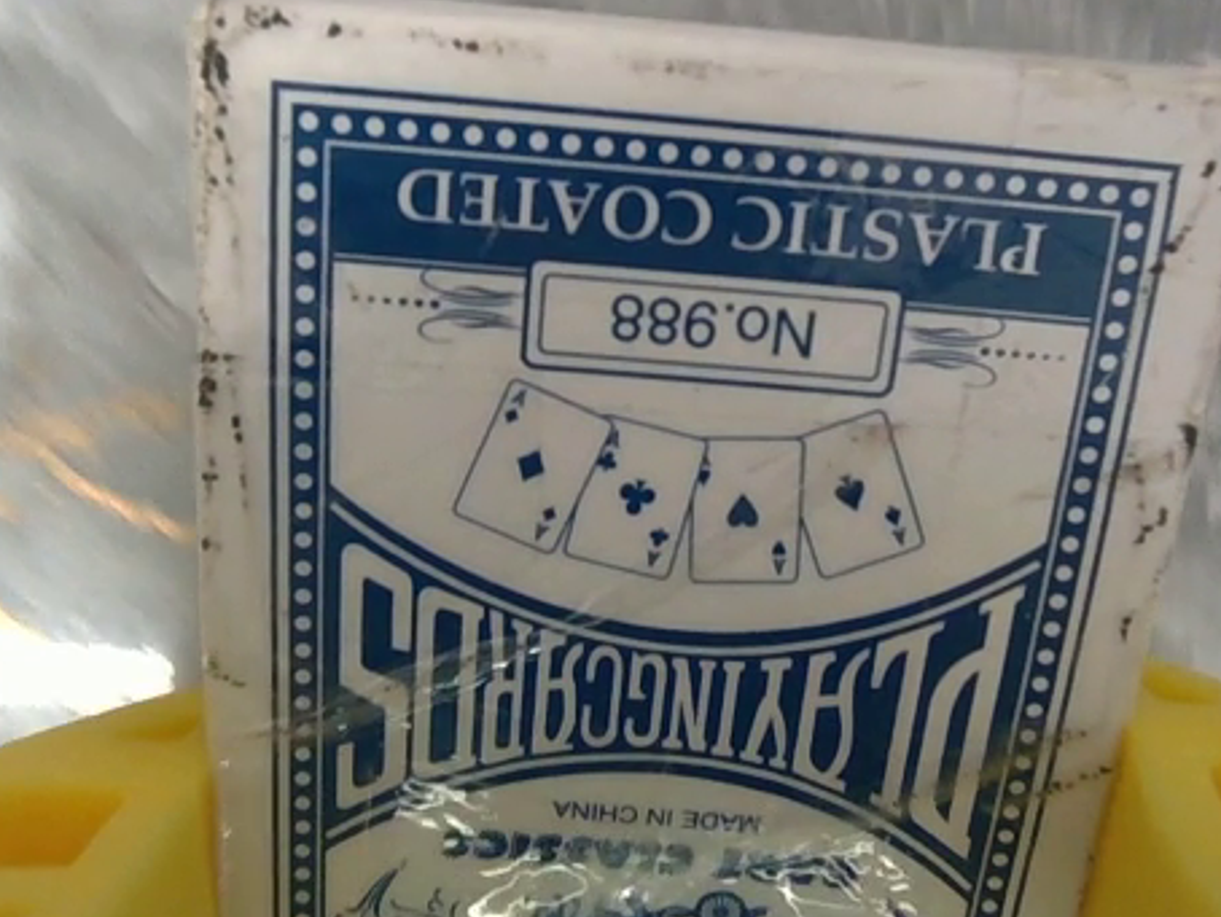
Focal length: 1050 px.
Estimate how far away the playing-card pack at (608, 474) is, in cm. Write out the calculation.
Physical size: about 6.2 cm
Opposite edges: (203, 474), (1184, 474)
Size in pixels = 1184 - 203 = 981 px
Distance from the camera = focal length * physical size / size in pixels = 1050 * 6.2 / 981 = 6.6 cm
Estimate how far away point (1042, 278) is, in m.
0.063
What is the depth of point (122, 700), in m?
0.098
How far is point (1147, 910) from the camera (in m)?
0.071
